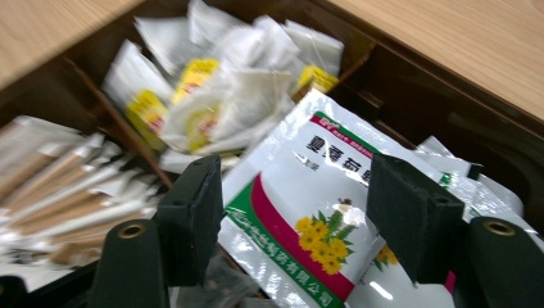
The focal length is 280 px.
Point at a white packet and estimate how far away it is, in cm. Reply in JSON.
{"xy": [303, 171], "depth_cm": 11.9}
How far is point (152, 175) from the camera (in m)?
0.172
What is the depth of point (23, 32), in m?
0.271
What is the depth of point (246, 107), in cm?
15.2
